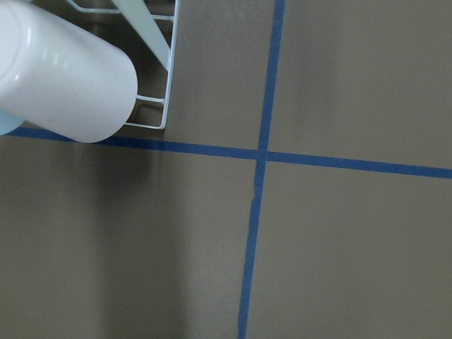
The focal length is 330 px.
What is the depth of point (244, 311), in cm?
34.3
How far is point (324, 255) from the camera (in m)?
0.339
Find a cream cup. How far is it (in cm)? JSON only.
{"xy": [60, 78], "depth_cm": 18.0}
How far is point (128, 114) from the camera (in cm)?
23.4
